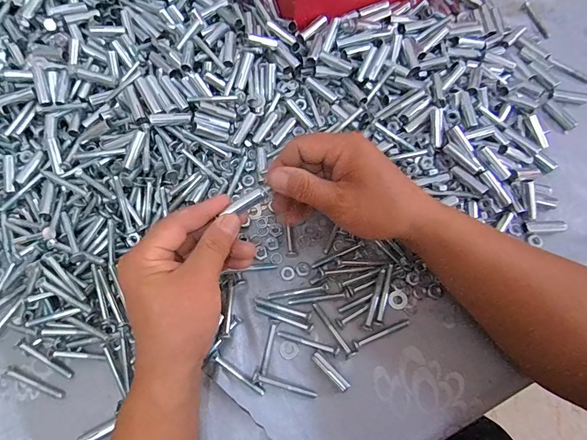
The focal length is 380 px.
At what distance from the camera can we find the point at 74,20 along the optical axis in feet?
1.417

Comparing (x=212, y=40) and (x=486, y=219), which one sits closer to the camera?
(x=486, y=219)

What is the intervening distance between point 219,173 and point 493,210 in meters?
0.277

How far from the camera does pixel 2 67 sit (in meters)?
0.404

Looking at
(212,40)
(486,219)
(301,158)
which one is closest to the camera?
(301,158)

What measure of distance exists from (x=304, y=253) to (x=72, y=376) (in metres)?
0.233

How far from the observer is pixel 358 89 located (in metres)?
0.416

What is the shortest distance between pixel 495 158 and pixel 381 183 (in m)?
0.171

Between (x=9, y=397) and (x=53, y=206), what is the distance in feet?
0.561

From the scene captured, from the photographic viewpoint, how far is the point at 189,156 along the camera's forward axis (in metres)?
0.380

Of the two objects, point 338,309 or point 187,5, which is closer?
point 338,309

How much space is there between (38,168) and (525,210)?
48.9 centimetres

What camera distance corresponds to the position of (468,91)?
40.3 centimetres

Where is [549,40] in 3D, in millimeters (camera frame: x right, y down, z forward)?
(309, -218, 468)

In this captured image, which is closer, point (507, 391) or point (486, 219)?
point (507, 391)

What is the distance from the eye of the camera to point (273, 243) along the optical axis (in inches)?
14.72

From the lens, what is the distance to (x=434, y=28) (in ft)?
1.465

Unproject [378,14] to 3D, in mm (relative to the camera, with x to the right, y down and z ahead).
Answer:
(98, -239, 441)

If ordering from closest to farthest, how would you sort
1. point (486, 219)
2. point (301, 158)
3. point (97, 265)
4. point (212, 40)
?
point (301, 158) → point (97, 265) → point (486, 219) → point (212, 40)

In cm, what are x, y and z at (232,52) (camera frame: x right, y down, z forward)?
(-6.5, -18.0, 40.2)

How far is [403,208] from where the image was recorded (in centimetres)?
29.2

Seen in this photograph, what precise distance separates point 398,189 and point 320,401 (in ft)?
0.619

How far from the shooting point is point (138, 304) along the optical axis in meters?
0.256
